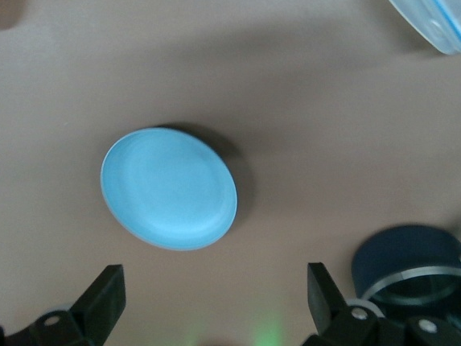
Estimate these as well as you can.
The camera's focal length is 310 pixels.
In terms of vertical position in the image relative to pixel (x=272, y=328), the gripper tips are further up.
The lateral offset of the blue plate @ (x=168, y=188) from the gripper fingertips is 8.9 cm to the left.
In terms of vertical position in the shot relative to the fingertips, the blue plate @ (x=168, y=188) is further up.
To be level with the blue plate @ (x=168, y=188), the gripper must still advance 29.7 cm.
